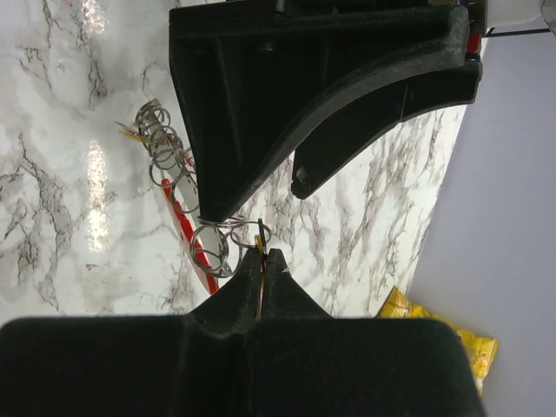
Input: How far is pixel (5,285) from me, looking through this camera?
Output: Its depth is about 11.0 in.
Input: Guess how far pixel (56,281) is from the lens.
Output: Approximately 11.9 in.
Input: Distance between pixel (5,285) and pixel (131,78) please
Output: 7.9 in or so.
Input: how far away is pixel (107,126) from the camera in this shot
Output: That's 11.2 in.
